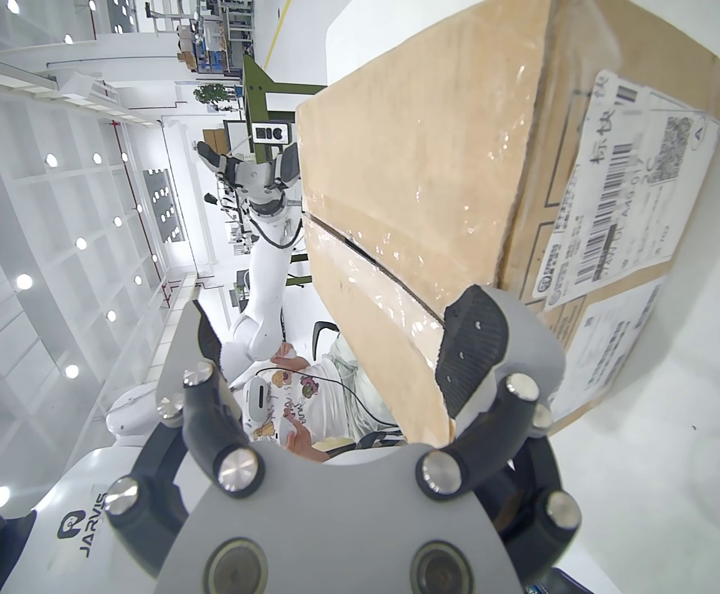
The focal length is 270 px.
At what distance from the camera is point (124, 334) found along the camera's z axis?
17.085 ft

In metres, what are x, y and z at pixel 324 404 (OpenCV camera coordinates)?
(-0.085, 0.379, 0.872)

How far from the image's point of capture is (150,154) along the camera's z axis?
5.970 metres

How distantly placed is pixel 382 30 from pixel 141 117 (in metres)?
7.763

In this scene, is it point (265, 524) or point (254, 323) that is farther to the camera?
point (254, 323)

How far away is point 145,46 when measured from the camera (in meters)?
4.602

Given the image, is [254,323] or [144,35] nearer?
[254,323]

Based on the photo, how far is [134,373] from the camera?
518.8cm

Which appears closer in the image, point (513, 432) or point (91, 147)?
point (513, 432)

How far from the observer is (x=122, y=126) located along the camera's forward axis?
5865mm

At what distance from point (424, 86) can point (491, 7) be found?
3.5 centimetres

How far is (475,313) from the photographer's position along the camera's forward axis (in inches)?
3.39

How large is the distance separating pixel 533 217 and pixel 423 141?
57mm

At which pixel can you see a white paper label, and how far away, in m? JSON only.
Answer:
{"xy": [619, 185], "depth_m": 0.096}

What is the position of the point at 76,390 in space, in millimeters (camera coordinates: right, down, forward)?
(-4274, 1609, 3938)

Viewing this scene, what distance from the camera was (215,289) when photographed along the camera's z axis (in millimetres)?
6278

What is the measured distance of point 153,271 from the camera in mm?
6356

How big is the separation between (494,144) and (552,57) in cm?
2.6
